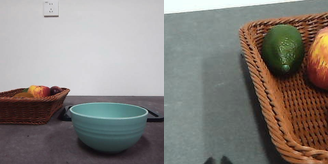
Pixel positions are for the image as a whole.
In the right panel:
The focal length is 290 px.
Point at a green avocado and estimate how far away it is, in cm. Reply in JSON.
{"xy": [284, 48], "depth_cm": 36.0}
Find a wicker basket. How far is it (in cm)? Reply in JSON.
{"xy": [309, 153], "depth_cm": 20.1}
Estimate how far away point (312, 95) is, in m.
0.347
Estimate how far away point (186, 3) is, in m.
0.695
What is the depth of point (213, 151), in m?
0.296
